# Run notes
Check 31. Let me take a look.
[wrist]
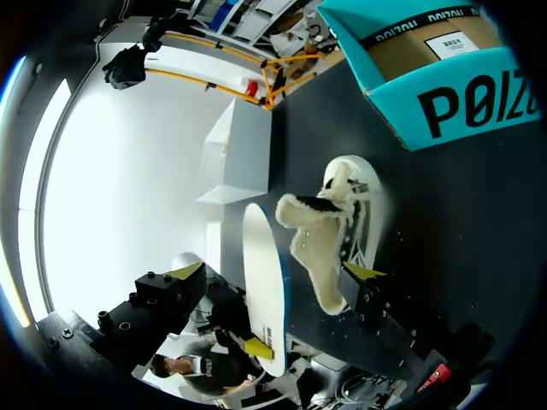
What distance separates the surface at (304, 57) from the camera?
Approximately 143.4 cm.

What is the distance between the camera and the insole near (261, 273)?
Approximately 19.1 cm.

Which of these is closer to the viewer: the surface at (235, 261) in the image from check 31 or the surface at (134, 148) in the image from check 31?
The surface at (235, 261) in the image from check 31.

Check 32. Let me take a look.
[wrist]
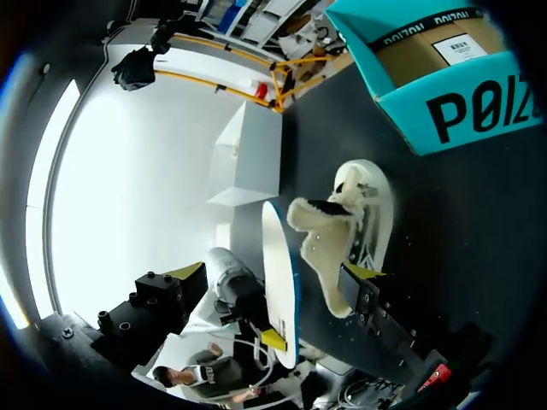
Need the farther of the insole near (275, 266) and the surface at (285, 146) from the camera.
The surface at (285, 146).

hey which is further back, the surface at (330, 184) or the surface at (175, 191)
The surface at (175, 191).

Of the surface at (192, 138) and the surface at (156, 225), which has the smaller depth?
The surface at (156, 225).

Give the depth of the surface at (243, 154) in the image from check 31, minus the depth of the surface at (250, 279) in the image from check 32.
16.1 cm.

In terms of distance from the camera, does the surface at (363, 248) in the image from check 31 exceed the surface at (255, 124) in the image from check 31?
No.

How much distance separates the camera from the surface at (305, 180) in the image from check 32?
Approximately 43.9 cm.

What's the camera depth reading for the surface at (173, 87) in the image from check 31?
Approximately 141.5 cm.

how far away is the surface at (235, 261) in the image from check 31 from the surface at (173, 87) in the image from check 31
Approximately 187.7 cm.

